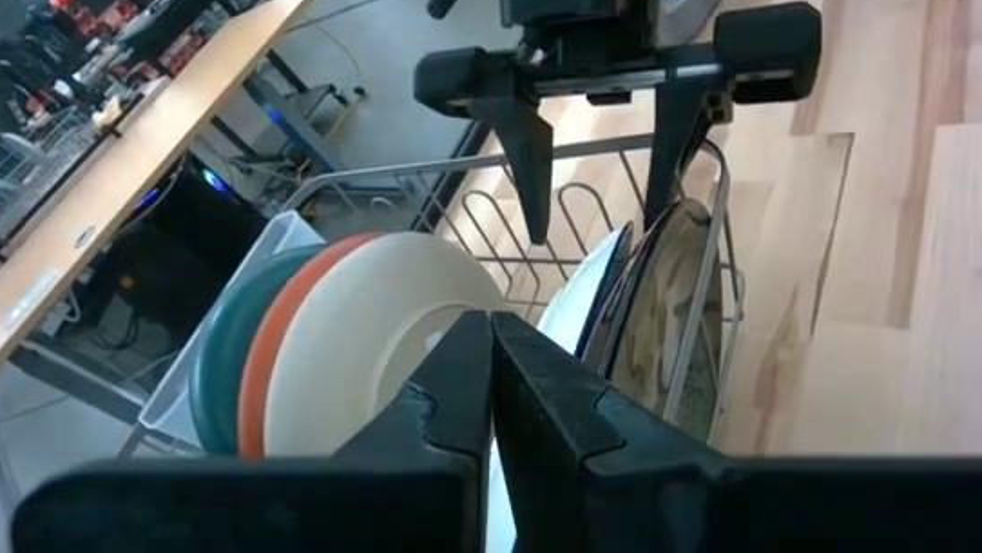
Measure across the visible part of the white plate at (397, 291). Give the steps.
Physical span ~ 13.9 cm
Edges: (266, 415), (461, 251)
Span in pixels = sqrt((461 - 266)**2 + (415 - 251)**2) = 255 px
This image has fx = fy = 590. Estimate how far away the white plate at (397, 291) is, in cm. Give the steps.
Depth = focal length * physical span / span in pixels = 590 * 13.9 / 255 = 32.2 cm
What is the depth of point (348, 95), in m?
3.25
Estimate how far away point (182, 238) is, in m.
2.39
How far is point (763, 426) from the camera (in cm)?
32.7
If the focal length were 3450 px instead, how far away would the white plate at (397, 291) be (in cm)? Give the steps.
Depth = focal length * physical span / span in pixels = 3450 * 13.9 / 255 = 188.1 cm
